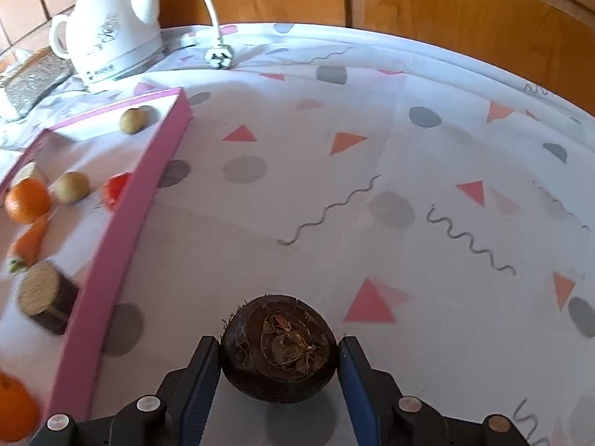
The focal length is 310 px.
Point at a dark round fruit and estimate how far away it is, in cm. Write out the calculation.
Position in the image: (277, 349)
Opposite edges: (228, 322), (330, 378)
Span in pixels = √((330 - 228)² + (378 - 322)²) = 116 px
Actual span ≈ 4.3 cm
Distance = focal length · actual span / span in pixels = 310 · 4.3 / 116 = 11.5 cm
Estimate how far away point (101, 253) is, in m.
0.142
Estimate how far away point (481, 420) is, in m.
0.110
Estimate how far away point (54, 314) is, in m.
0.134
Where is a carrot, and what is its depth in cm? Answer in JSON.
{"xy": [22, 255], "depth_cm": 16.7}
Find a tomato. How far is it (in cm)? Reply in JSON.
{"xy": [112, 188], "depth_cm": 17.9}
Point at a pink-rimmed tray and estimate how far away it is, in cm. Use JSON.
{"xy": [90, 241], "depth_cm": 18.4}
